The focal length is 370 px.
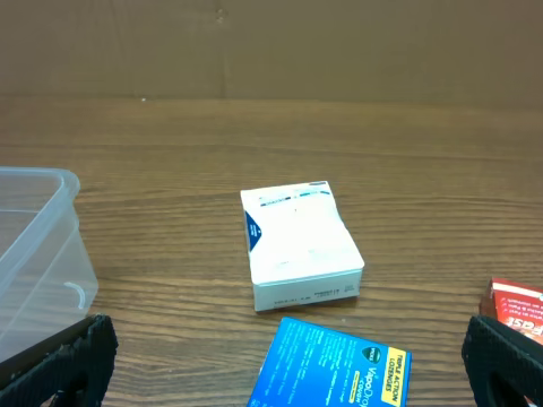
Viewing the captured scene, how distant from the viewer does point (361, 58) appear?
541 mm

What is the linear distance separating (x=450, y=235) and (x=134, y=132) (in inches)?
15.95

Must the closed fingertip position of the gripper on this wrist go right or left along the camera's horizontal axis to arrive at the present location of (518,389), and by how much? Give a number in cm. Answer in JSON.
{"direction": "right", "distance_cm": 4.6}

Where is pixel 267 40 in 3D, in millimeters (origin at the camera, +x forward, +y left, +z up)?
(532, 5, 238)

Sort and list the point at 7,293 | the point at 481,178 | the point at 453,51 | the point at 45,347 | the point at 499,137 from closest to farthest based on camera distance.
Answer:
the point at 45,347 < the point at 7,293 < the point at 481,178 < the point at 499,137 < the point at 453,51

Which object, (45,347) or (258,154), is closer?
(45,347)

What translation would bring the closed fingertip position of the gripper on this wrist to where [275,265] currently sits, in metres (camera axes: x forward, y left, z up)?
(0.163, 0.000, -0.009)

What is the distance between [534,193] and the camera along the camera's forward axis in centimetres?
38.7

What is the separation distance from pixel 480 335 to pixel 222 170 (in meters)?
0.363

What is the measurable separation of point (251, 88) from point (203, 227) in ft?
1.016

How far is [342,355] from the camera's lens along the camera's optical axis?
214 mm

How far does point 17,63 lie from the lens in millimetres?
571

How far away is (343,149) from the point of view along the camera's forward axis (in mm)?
461

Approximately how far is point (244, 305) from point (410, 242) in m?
0.161

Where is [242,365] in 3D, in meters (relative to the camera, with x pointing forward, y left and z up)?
(0.239, 0.019, -0.106)

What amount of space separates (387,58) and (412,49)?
37 millimetres

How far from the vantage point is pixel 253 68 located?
0.559 meters

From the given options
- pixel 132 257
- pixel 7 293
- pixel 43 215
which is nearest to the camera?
pixel 7 293

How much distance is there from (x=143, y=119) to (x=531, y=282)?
499mm

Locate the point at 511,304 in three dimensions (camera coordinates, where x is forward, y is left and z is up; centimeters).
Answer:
(23.7, -16.0, -6.7)

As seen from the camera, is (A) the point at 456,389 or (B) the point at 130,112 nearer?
(A) the point at 456,389

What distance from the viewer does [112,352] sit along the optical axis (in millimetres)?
98

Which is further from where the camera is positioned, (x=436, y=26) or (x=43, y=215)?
(x=436, y=26)

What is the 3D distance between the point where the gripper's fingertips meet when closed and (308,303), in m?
0.189

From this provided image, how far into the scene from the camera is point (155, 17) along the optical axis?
0.521m

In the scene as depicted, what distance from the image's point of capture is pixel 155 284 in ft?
0.963

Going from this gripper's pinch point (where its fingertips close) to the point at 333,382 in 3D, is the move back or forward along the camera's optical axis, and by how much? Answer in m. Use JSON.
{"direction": "forward", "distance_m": 0.106}
